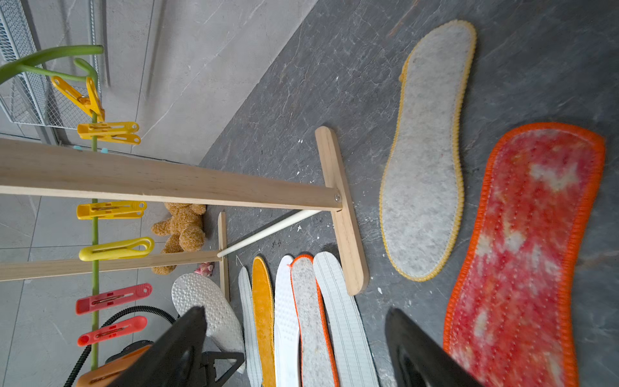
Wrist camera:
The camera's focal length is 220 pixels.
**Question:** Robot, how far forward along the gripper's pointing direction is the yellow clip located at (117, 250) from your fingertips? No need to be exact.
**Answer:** The yellow clip located at (117, 250): 9 cm.

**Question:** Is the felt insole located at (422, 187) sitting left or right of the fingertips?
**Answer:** It's right for the felt insole located at (422, 187).

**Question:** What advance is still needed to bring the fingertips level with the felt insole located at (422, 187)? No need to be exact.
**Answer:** The felt insole located at (422, 187): 13 cm.

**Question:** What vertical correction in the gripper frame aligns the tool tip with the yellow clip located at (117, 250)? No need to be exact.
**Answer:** It's 4 cm down.

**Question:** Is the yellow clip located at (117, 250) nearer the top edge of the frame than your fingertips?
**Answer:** Yes.

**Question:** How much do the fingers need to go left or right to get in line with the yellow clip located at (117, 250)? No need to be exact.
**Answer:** Just about 16 cm to the left.

